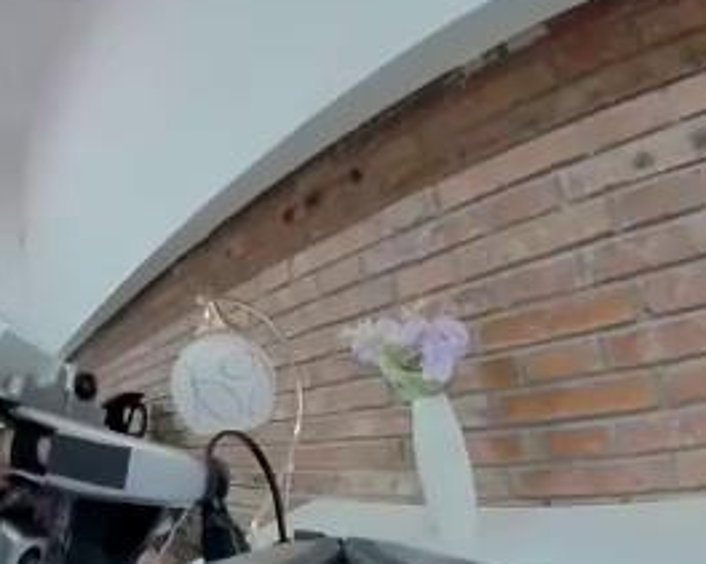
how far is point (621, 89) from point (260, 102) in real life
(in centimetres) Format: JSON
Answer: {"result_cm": 59.7}
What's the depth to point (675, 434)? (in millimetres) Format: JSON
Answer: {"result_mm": 428}
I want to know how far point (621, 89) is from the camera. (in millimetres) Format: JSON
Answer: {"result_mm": 493}
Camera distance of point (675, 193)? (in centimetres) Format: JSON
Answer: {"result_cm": 45.2}
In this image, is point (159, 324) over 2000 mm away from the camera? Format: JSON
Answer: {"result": false}
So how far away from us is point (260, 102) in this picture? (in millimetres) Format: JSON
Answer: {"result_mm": 737}
